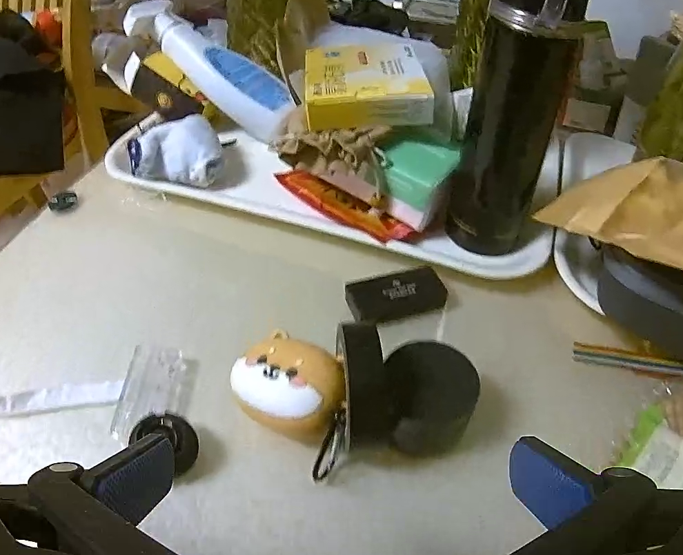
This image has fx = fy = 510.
**Question:** Can you tell how far the shiba-dog case at x=281, y=386 is from the camera (inches)? No need to be exact.
**Answer:** approx. 10 in

**Question:** I'd like the distance from the camera to pixel x=566, y=196. Report lengths in inches. No need to be exact.
**Answer:** approx. 14 in

**Question:** Pixel x=330, y=324 is how far from the shiba-dog case at x=281, y=386 (inches)? No need to be exact.
**Answer:** approx. 4 in

